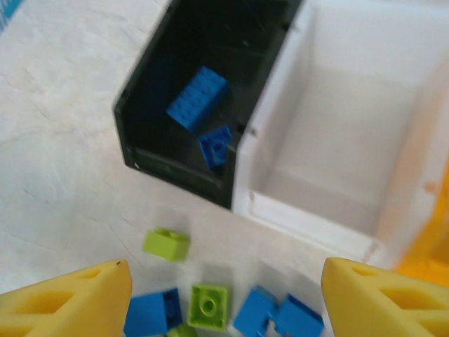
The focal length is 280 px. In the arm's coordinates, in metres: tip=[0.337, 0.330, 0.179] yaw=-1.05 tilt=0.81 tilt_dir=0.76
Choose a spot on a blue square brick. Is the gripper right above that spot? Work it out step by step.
Blue square brick: pixel (295, 319)
Spot straight below the gripper: (270, 266)
Gap right in the image ≈ 0.019 m
Gap up in the image ≈ -0.036 m
Image right, in the arm's axes = (cos(yaw), sin(yaw)) = (cos(-1.05), sin(-1.05)) = (0.498, -0.867)
Image up, in the arm's axes = (-sin(yaw), cos(yaw)) = (0.867, 0.498)
Move = gap right · image right + gap up · image up = 0.019 · (0.498, -0.867) + (-0.036) · (0.867, 0.498) = (-0.022, -0.034) m
Target = tip + move = (0.337, 0.330) + (-0.022, -0.034) = (0.315, 0.296) m
Distance to move = √((-0.022)² + (-0.034)²) = 0.040 m
Lined up (within 0.02 m)? 0.040 ≥ 0.02, so no
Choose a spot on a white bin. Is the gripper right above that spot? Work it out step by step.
White bin: pixel (345, 142)
Spot straight below the gripper: (270, 266)
Gap right in the image ≈ 0.076 m
Gap up in the image ≈ 0.106 m
Image right, in the arm's axes = (cos(yaw), sin(yaw)) = (cos(-1.05), sin(-1.05)) = (0.498, -0.867)
Image up, in the arm's axes = (-sin(yaw), cos(yaw)) = (0.867, 0.498)
Move = gap right · image right + gap up · image up = 0.076 · (0.498, -0.867) + 0.106 · (0.867, 0.498) = (0.130, -0.013) m
Target = tip + move = (0.337, 0.330) + (0.130, -0.013) = (0.467, 0.317) m
Distance to move = √(0.130² + (-0.013)²) = 0.131 m
Lined up (within 0.02 m)? 0.131 ≥ 0.02, so no
